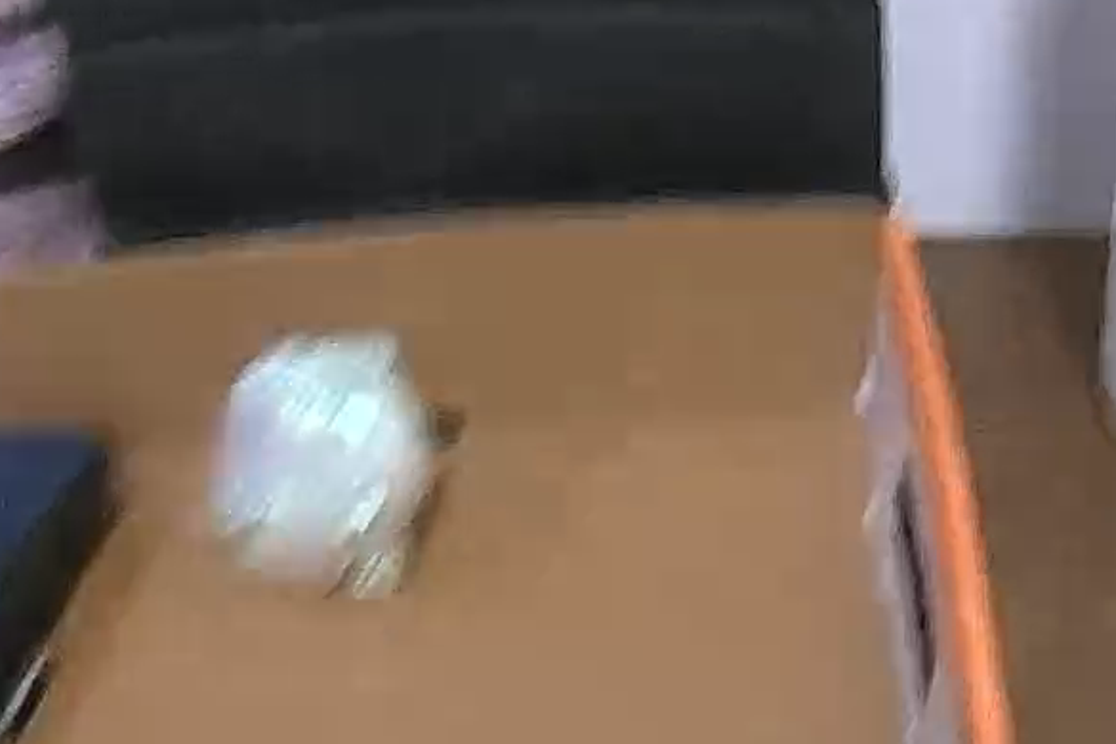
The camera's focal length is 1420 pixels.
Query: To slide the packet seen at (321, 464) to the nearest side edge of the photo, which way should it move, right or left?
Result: Left.
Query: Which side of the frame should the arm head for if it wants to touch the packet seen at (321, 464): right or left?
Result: Left.
